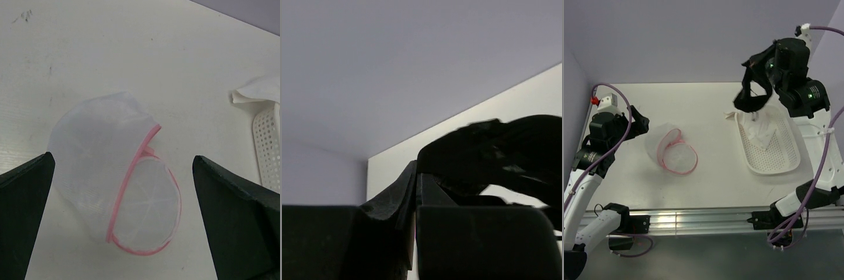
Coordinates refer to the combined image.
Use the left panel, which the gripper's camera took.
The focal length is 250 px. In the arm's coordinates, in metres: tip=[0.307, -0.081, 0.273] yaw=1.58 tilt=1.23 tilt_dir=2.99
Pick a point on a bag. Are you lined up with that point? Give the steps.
Bag: at (120, 178)
Spot straight below the gripper: (58, 189)
Gap right in the image ≈ 0.100 m
Gap up in the image ≈ 0.022 m
Image right, in the arm's axes = (cos(yaw), sin(yaw)) = (cos(1.58), sin(1.58)) = (-0.009, 1.000)
Image up, in the arm's axes = (-sin(yaw), cos(yaw)) = (-1.000, -0.009)
Move = gap right × image right + gap up × image up = 0.100 × (-0.009, 1.000) + 0.022 × (-1.000, -0.009) = (-0.023, 0.100) m
New position = tip + move = (0.307, -0.081) + (-0.023, 0.100) = (0.284, 0.019) m
Length of the move = √((-0.023)² + 0.100²) = 0.103 m
Lined up (within 0.02 m)? 0.103 ≥ 0.02, so no
